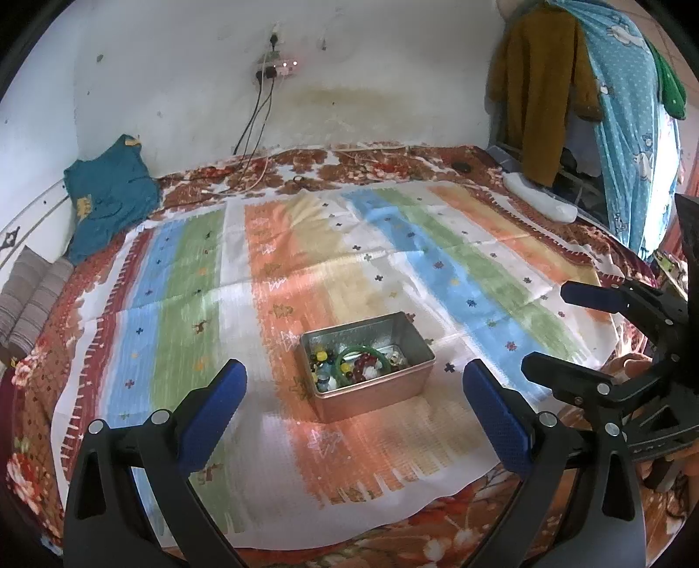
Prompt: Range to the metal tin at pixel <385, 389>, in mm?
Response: About 282 millimetres.

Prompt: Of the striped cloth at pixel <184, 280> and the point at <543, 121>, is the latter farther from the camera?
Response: Yes.

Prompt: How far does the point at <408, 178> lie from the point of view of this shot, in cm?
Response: About 100.2 centimetres.

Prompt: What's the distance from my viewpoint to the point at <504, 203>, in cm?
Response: About 91.8 centimetres.

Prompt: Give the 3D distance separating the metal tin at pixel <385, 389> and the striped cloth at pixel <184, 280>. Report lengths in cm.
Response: About 44.4 centimetres.

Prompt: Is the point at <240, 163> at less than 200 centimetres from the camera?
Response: Yes.

